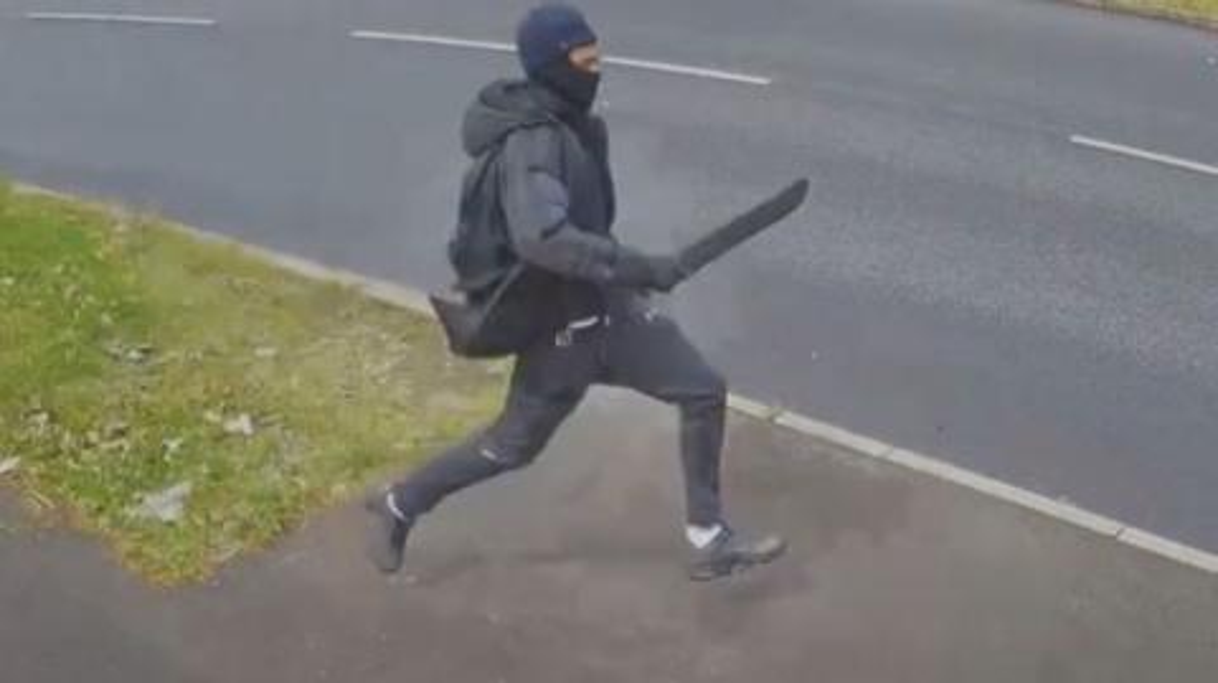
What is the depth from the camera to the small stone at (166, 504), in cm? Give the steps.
Edge pixels: (133, 511), (192, 489)
Physical size parallel to the image plane ≈ 23.1 cm
Size in the image = √((192 - 133)² + (511 - 489)²) = 63 px
Focal length ≈ 1990 px
Distance from the camera = focal length · physical size / size in the image = 1990 · 23.1 / 63 = 729.7 cm
